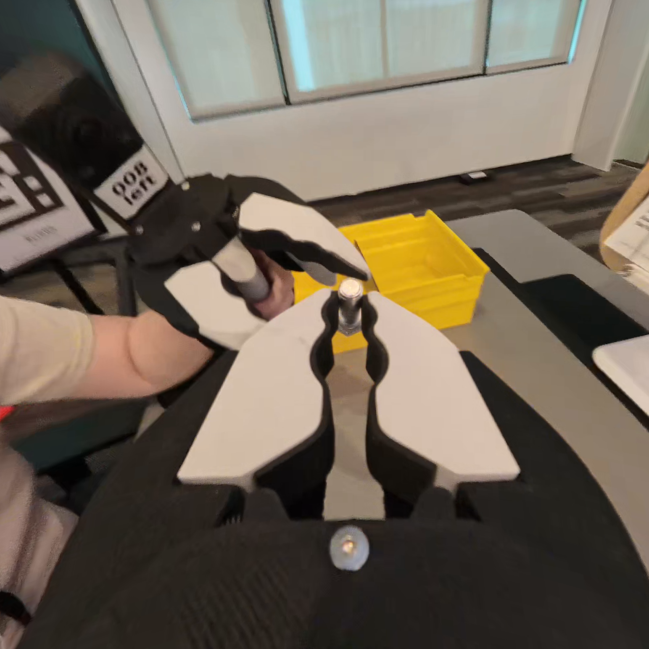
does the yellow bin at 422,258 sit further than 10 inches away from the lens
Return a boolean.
True
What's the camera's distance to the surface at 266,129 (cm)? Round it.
251 centimeters.
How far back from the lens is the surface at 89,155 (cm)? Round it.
18 centimeters.
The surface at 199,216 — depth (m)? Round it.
0.21 meters.
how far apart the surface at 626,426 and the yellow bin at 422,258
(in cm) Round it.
40 centimeters.
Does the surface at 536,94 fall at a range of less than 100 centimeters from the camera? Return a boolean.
False
